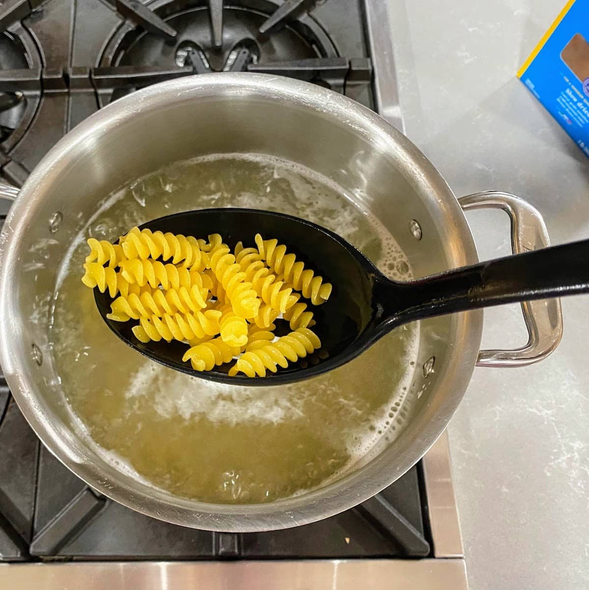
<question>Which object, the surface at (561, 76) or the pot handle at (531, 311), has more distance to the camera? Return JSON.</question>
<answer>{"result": "surface at (561, 76)"}</answer>
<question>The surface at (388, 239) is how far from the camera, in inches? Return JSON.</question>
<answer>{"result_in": 22.5}</answer>
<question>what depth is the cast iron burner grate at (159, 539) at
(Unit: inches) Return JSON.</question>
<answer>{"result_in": 19.1}</answer>
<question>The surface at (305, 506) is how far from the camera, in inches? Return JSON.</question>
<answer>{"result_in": 17.2}</answer>
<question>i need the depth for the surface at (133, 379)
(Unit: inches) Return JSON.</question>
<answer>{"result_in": 20.6}</answer>
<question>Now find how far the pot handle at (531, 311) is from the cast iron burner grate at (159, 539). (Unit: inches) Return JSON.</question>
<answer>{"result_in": 10.8}</answer>
